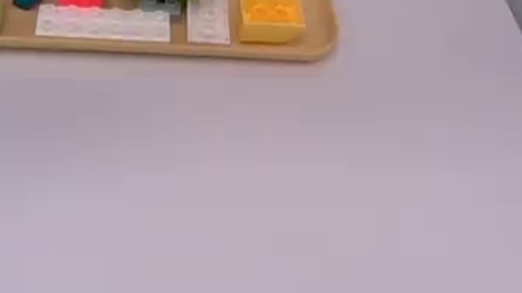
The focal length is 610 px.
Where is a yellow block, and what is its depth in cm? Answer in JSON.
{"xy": [271, 17], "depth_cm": 46.3}
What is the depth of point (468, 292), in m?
0.38
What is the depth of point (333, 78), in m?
0.47
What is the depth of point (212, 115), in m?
0.43
